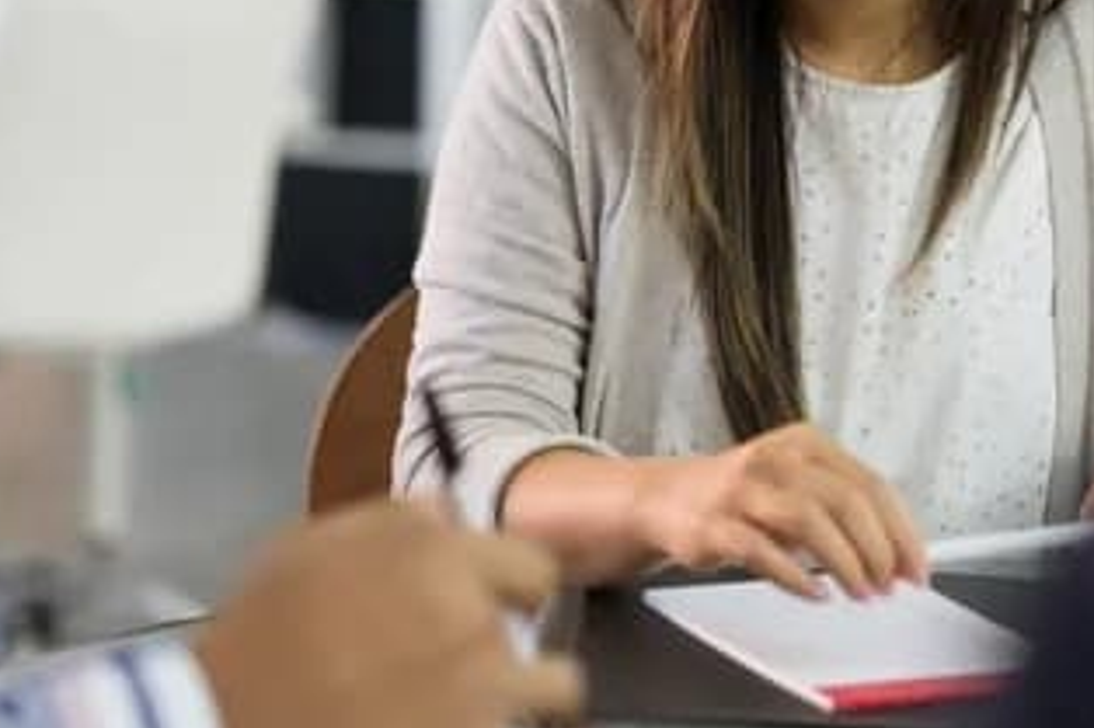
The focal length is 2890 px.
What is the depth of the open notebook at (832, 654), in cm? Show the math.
Edges: (682, 631), (1019, 636)
True size ~ 12.3 cm
Size in the image = sqrt((1019 - 682)**2 + (636 - 631)**2) = 337 px
Distance = focal length * true size / size in the image = 2890 * 12.3 / 337 = 105.5 cm
